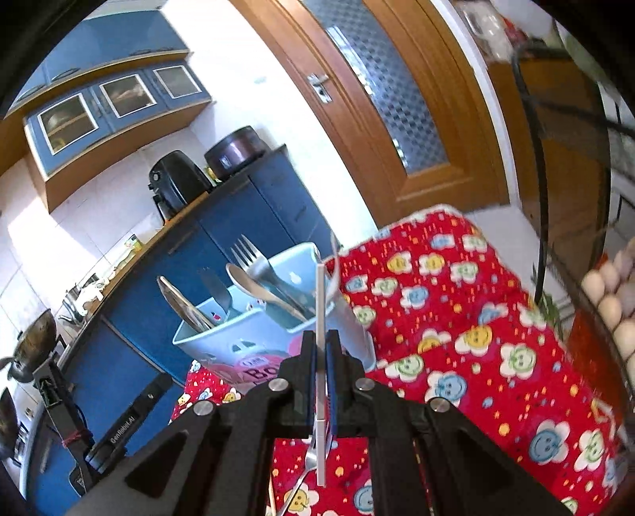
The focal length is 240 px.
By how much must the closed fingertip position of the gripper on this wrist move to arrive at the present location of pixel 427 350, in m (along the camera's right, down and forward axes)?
(0.106, 0.037, 0.086)

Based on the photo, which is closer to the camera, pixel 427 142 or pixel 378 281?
pixel 378 281

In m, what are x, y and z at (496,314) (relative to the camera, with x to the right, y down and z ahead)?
(0.189, 0.041, 0.206)

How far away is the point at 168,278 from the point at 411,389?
72.0 cm

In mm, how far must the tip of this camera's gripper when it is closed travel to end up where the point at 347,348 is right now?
110

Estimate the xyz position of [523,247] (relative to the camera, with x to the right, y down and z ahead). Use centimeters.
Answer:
(95.5, -13.2, 83.1)

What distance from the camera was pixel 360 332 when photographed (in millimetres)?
255

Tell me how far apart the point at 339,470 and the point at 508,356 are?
188mm

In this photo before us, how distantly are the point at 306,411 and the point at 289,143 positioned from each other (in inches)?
57.27

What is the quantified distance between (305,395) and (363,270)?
0.326 metres

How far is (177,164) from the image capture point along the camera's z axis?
2.882 ft

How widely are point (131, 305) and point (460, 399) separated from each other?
29.27 inches

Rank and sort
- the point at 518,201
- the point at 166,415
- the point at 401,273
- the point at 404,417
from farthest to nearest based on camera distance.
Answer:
the point at 518,201, the point at 166,415, the point at 401,273, the point at 404,417

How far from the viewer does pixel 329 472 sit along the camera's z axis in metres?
0.174

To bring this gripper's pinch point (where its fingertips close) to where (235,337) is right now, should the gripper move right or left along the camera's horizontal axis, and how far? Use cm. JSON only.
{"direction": "left", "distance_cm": 7.9}

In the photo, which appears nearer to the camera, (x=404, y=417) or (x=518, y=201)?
(x=404, y=417)

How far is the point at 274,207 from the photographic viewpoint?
3.759 ft

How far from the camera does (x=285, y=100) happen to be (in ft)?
3.521

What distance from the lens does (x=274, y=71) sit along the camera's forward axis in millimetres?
955

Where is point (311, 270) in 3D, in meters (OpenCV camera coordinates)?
(-0.007, -0.006, 0.241)

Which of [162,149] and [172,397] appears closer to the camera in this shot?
[172,397]

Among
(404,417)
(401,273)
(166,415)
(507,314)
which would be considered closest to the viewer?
(404,417)

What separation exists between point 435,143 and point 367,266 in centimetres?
105.5

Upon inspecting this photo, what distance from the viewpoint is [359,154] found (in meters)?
1.174

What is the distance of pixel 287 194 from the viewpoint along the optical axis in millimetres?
1263

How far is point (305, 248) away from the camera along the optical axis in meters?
0.230

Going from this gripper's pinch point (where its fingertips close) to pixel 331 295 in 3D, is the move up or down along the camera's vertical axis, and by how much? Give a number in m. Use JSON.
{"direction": "up", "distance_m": 0.020}
